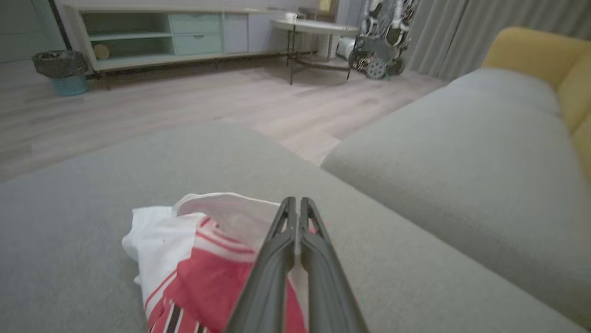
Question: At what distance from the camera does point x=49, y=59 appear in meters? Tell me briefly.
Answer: 1.237 metres from the camera.

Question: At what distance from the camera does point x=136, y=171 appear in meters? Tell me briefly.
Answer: 0.349 metres from the camera.

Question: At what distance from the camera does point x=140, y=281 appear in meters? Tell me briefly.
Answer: 0.211 metres from the camera.

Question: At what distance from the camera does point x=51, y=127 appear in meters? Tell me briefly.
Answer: 1.122 metres from the camera.

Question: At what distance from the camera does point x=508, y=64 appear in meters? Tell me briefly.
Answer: 1.812 metres from the camera.

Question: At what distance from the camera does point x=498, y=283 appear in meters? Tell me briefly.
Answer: 0.258 metres from the camera.

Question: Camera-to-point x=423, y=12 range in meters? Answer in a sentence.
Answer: That's 2.691 metres.

